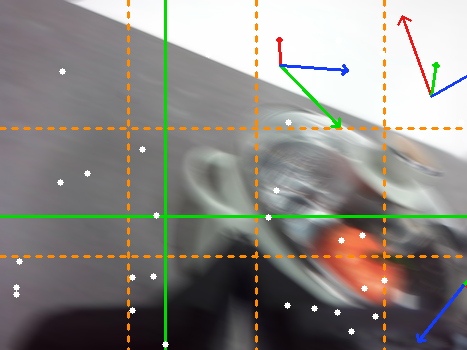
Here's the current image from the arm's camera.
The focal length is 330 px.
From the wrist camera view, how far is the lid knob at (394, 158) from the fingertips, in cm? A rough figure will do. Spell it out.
seventeen centimetres
